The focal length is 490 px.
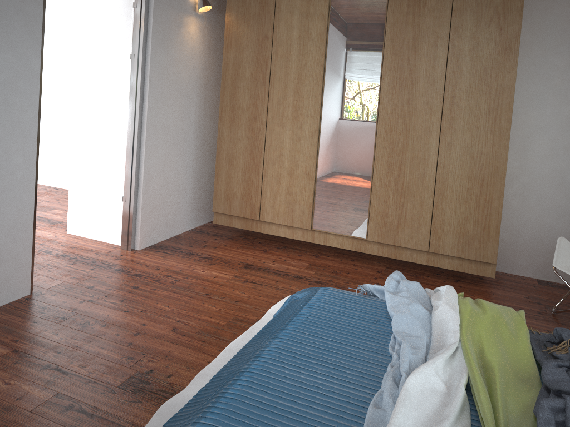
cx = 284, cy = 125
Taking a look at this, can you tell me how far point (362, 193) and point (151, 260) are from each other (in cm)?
160

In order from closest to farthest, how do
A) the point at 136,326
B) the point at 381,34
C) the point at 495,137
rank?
the point at 136,326 → the point at 495,137 → the point at 381,34

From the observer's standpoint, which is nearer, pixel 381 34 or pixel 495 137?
pixel 495 137

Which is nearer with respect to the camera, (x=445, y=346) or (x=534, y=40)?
(x=445, y=346)

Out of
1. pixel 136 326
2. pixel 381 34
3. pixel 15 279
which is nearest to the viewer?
pixel 136 326

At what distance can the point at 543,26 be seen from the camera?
363cm

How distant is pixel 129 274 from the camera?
3.17 m

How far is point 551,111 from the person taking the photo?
3626 millimetres

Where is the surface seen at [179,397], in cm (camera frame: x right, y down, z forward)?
(-42, 107, 191)

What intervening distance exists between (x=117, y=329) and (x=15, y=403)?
63 centimetres

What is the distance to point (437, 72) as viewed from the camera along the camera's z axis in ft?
11.0

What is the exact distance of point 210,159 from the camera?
450 centimetres

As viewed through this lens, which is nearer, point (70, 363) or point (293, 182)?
point (70, 363)

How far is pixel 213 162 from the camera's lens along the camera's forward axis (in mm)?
4547

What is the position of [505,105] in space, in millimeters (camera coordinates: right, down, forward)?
(1454, -129, 3199)

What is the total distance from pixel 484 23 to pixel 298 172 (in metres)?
1.70

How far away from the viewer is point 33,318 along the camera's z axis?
250cm

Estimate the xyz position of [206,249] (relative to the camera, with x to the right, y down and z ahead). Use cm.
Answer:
(-61, 97, 379)

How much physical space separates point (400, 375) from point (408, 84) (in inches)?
86.3

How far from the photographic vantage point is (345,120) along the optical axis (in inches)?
143

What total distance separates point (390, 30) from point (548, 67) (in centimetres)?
124

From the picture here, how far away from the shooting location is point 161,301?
2818 millimetres

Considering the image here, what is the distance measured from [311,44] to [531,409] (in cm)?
274
